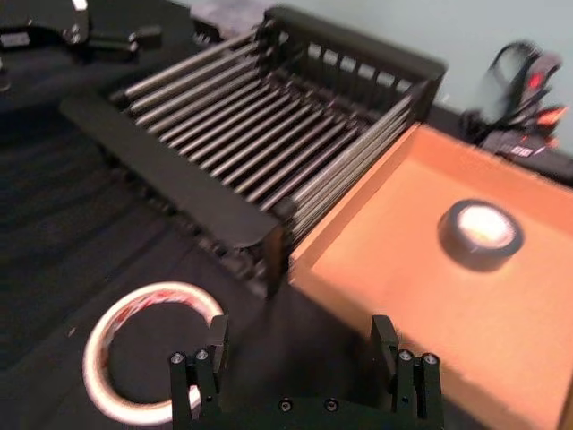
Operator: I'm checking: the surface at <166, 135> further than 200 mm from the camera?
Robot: yep
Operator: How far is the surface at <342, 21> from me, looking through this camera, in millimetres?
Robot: 459 mm
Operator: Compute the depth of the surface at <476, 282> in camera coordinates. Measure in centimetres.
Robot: 28.0 cm
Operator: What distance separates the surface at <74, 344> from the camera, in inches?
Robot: 9.6 in
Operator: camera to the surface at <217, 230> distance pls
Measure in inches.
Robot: 7.9 in
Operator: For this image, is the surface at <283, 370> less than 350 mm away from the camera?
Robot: yep
